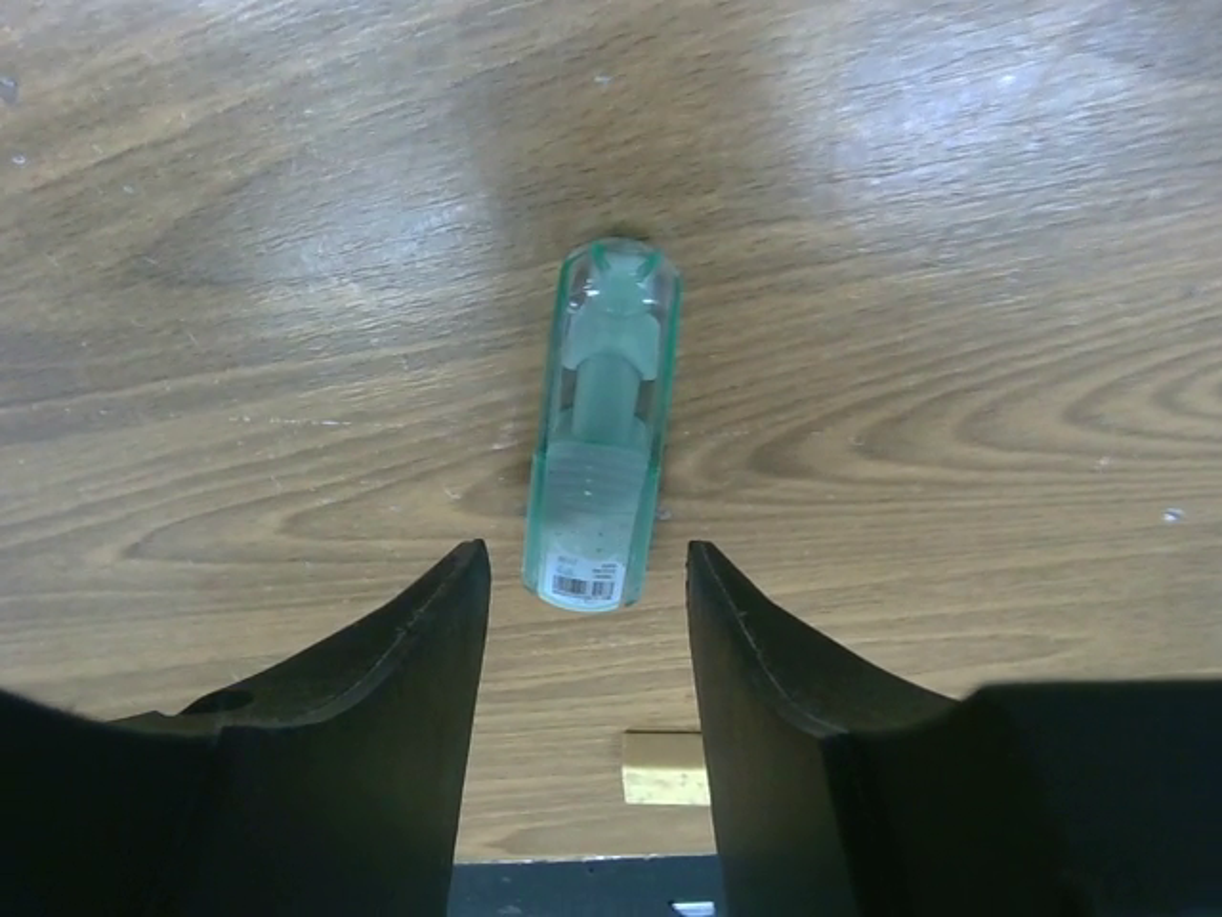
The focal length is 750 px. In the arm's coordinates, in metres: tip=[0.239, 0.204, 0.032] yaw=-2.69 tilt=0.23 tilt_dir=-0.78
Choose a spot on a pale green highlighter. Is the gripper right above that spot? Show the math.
Pale green highlighter: pixel (596, 476)
Going straight down, the gripper lands at: (588, 541)
Error right in the picture ≈ 0.002 m
Error up in the picture ≈ 0.017 m
Picture right, in the arm's axes = (cos(yaw), sin(yaw)) = (cos(-2.69), sin(-2.69)) = (-0.900, -0.436)
Picture up, in the arm's axes = (-sin(yaw), cos(yaw)) = (0.436, -0.900)
Move = error right × picture right + error up × picture up = 0.002 × (-0.900, -0.436) + 0.017 × (0.436, -0.900) = (0.006, -0.016) m
Target = tip + move = (0.239, 0.204) + (0.006, -0.016) = (0.245, 0.188) m
Length of the move = √(0.006² + (-0.016)²) = 0.017 m
Lined up (within 0.02 m)? 0.017 < 0.02, so yes
